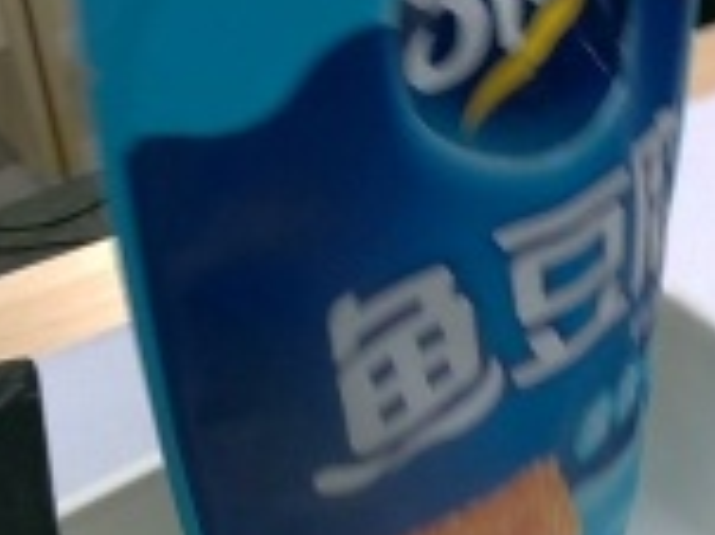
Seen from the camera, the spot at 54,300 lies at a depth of 449mm.
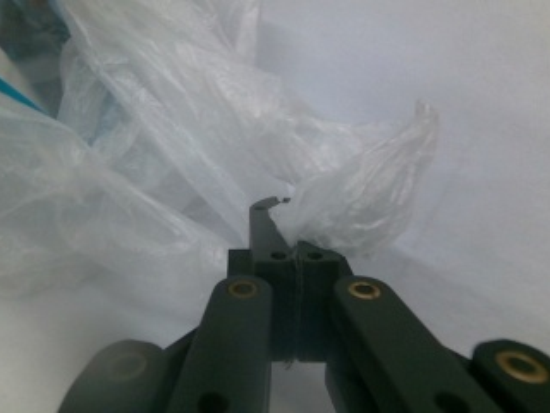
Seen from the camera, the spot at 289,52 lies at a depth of 161mm.
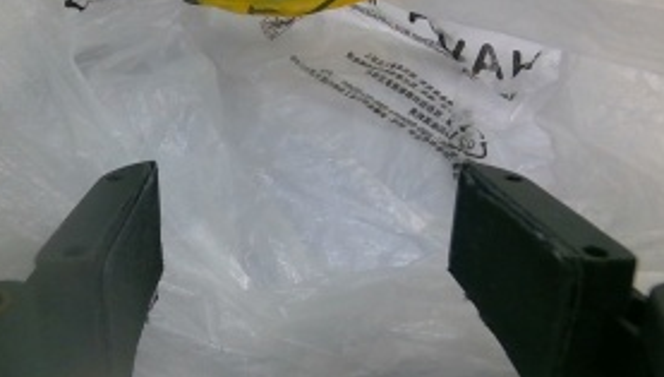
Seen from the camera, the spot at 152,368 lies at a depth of 156mm.
